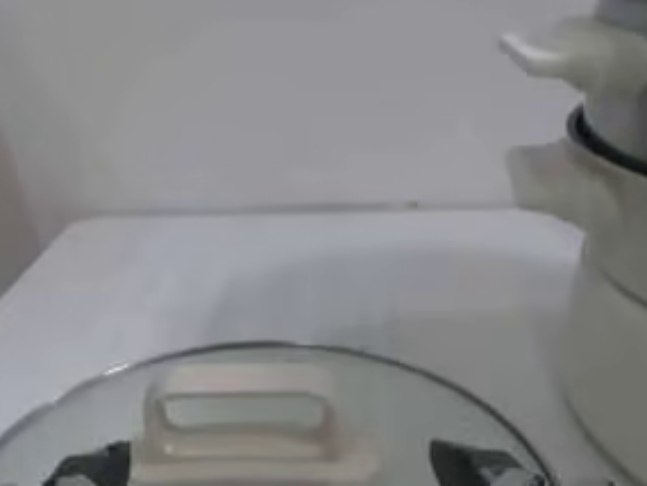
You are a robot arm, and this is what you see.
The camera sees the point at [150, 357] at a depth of 48 centimeters.
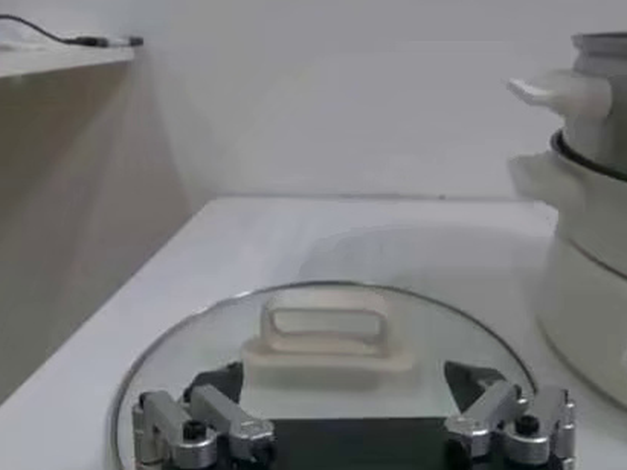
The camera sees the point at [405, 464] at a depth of 14 centimeters.
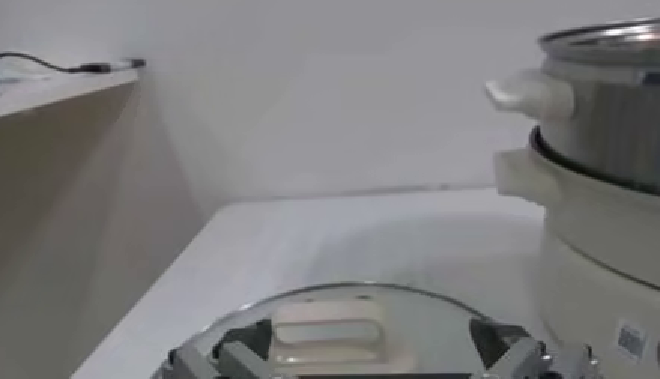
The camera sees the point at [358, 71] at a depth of 69 centimeters.
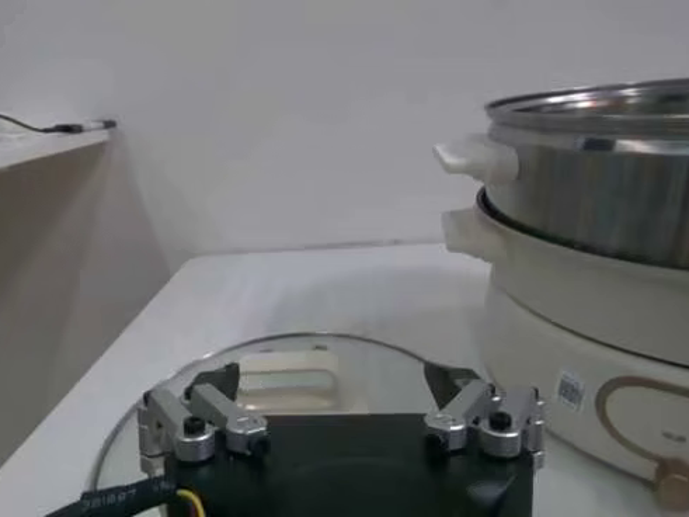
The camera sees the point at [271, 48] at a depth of 63 centimeters.
